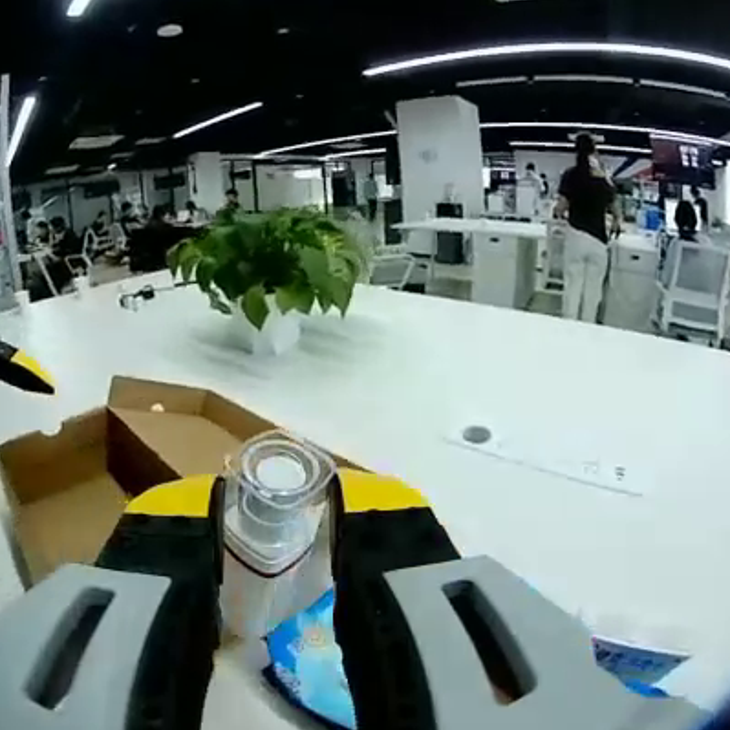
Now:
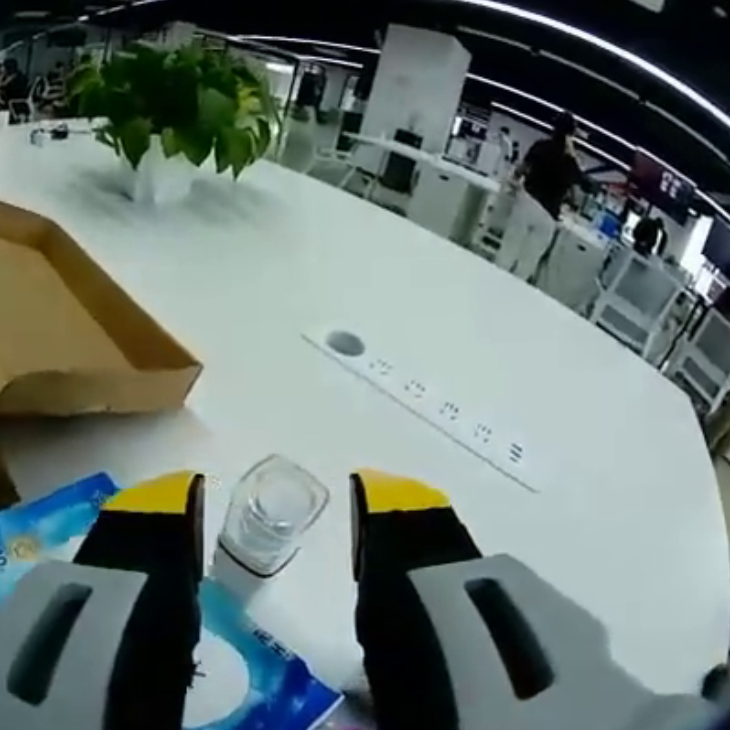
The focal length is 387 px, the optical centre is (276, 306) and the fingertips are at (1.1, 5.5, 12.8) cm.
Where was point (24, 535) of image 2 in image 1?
[315, 626]
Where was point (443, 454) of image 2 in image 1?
[567, 495]
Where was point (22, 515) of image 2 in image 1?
[310, 613]
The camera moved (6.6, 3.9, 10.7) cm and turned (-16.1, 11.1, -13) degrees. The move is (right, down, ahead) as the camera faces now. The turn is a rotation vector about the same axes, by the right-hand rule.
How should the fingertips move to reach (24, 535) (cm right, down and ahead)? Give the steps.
Match in image 1: (315, 626)
Lens distortion: too large to triangulate
Depth by eye ~ 13.4 cm
Right of the camera ~ -12.3 cm
Down from the camera ~ 11.2 cm
Offset = (right, down, depth) - fingertips = (-12.3, 11.2, 13.4) - (1.1, 5.5, 12.8) = (-13.4, 5.7, 0.6) cm
Between the fingers? no
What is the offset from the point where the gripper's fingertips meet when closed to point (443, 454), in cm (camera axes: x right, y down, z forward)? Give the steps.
Match in image 1: (567, 495)
Lens distortion: too large to triangulate
Depth by eye ~ 29.3 cm
Right of the camera ~ 14.4 cm
Down from the camera ~ 12.8 cm
Offset = (right, down, depth) - fingertips = (14.4, 12.8, 29.3) - (1.1, 5.5, 12.8) = (13.3, 7.3, 16.5) cm
Between the fingers? no
